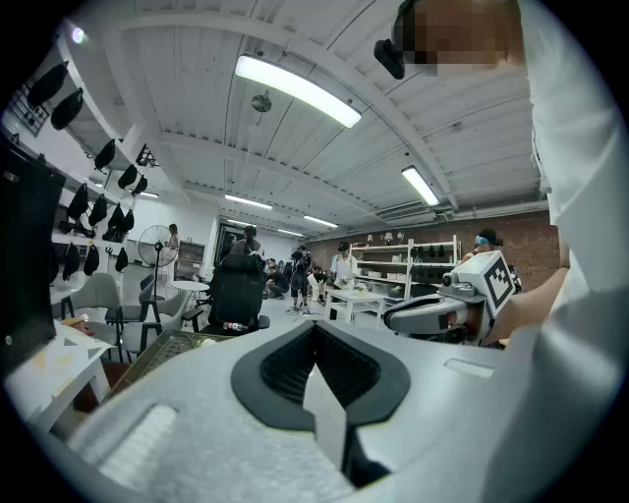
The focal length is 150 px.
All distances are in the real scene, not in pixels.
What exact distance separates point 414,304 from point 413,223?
4.412 meters

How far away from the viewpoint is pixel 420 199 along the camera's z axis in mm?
2880

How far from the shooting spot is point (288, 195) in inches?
151.20

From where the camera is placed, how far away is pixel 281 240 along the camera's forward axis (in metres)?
5.541

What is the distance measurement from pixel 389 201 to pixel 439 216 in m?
1.293

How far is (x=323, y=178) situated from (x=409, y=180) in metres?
1.636

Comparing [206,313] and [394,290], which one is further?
[394,290]

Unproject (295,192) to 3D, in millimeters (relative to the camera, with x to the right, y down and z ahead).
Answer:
(-440, -1398, 3569)

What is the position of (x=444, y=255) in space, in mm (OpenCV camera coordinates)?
(2711, 170, 2461)

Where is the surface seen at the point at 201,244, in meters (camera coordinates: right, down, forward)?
(-3.714, -0.120, 4.297)

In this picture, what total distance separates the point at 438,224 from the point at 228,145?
4778mm

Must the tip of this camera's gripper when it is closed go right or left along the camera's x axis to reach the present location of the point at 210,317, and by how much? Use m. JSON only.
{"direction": "left", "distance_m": 0.952}

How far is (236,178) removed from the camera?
3.117 metres

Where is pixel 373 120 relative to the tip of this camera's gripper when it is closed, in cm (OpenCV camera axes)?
(73.4, -160.8, 128.8)

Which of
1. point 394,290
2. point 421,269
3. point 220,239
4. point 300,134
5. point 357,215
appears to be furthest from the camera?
point 220,239

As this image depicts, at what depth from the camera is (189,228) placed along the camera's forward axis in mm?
4068

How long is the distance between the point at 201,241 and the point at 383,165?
5.486m

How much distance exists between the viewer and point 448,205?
95.53 inches

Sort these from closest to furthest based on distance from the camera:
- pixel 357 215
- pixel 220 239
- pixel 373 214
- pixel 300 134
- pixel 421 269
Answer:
pixel 300 134 < pixel 421 269 < pixel 373 214 < pixel 357 215 < pixel 220 239

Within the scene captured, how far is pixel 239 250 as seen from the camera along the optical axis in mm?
1810

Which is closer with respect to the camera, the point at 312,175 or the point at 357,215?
the point at 312,175

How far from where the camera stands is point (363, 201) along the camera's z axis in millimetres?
3580

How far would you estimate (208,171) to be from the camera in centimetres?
280.6

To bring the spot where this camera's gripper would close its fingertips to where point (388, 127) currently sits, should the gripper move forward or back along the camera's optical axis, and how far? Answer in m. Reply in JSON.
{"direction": "forward", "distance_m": 1.328}

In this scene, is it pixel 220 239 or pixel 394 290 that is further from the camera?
pixel 220 239

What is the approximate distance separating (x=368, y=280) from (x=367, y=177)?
275.4 cm

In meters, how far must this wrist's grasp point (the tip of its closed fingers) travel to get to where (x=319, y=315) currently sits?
3.586
